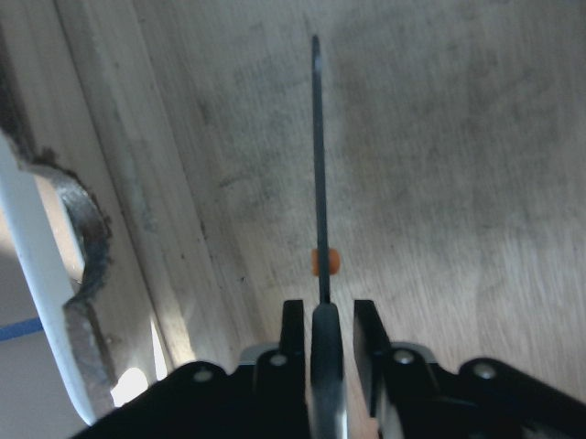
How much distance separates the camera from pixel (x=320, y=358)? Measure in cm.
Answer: Somewhere near 12.9 cm.
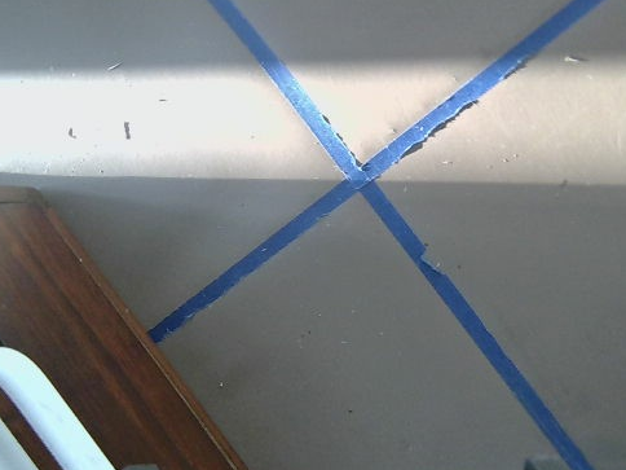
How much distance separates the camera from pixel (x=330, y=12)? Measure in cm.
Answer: Somewhere near 33.0 cm.
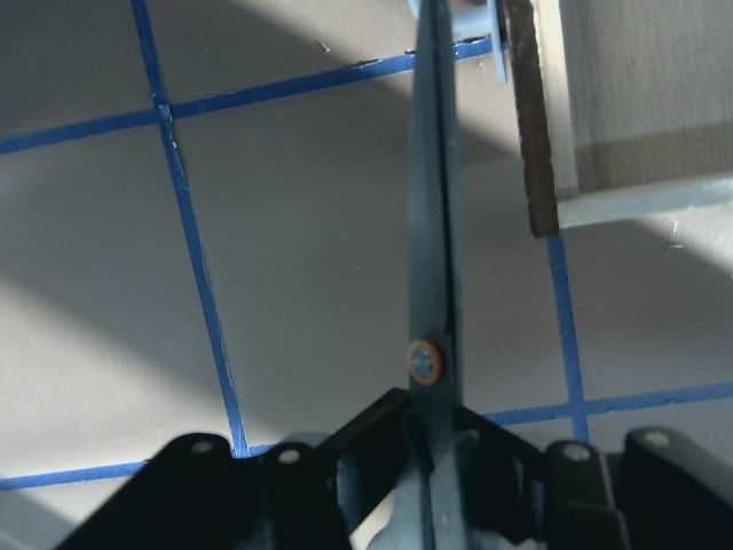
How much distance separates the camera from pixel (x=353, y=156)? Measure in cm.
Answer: Somewhere near 34.2 cm.
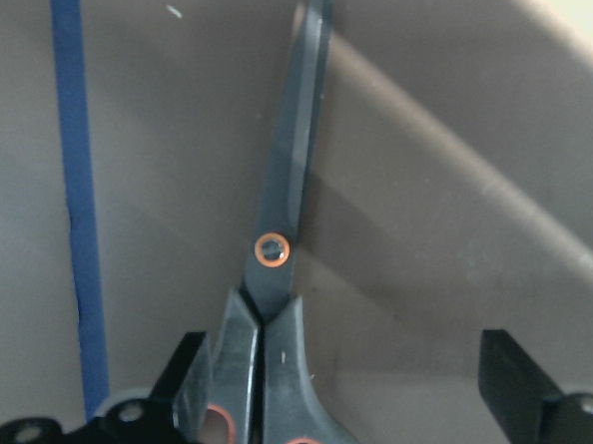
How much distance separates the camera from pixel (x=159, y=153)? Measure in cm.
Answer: Somewhere near 15.1 cm.
